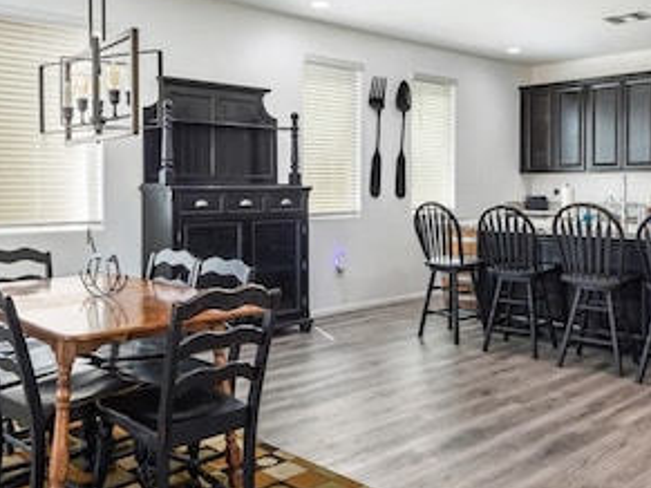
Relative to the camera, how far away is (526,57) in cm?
862

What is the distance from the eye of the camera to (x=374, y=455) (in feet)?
11.1

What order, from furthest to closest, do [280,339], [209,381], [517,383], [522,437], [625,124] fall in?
1. [625,124]
2. [280,339]
3. [517,383]
4. [522,437]
5. [209,381]

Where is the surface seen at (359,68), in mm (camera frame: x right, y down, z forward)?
(319, -1638, 7313)

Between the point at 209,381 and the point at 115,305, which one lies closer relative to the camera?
the point at 209,381

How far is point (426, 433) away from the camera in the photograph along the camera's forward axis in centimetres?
368

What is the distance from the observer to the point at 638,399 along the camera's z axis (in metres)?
4.22

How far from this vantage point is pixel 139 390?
110 inches

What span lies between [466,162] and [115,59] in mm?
5154

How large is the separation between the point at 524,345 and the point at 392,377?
136cm

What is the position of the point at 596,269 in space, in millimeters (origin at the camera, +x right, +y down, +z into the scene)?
(1850, 181, 5221)

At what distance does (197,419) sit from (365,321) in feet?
14.0

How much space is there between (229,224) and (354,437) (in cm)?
245

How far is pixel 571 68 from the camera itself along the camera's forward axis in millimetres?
8875

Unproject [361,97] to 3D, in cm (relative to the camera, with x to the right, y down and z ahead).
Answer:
(34, -137, 734)

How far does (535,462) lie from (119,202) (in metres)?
3.51

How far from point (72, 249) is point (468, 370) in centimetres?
279

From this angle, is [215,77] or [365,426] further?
[215,77]

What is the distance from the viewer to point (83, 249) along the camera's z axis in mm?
5317

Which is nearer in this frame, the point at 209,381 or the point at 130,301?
the point at 209,381

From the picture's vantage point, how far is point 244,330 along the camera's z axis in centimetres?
263

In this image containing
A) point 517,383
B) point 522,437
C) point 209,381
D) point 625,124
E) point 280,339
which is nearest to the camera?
point 209,381

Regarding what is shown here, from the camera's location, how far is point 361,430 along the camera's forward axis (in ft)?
12.3
